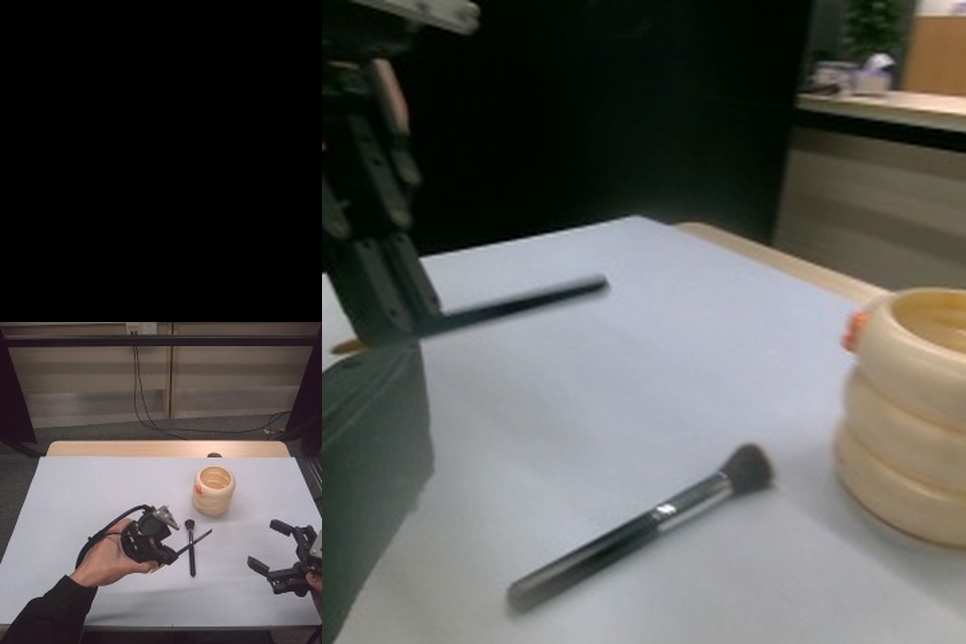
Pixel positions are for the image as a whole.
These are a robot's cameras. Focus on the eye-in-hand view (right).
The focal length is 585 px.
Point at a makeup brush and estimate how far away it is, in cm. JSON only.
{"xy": [636, 527], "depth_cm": 27.1}
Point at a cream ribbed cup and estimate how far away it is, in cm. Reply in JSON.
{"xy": [932, 408], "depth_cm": 25.0}
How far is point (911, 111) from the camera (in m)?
1.331
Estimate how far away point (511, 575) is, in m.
0.256
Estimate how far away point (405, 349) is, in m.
0.081
